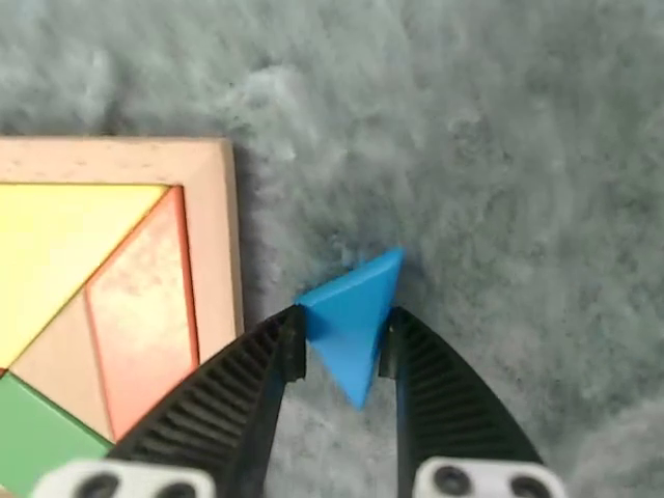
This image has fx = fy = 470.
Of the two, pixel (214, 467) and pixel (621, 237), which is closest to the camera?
Pixel (214, 467).
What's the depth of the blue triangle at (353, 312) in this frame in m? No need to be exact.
0.12 m.
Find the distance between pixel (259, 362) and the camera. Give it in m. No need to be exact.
0.10 m.
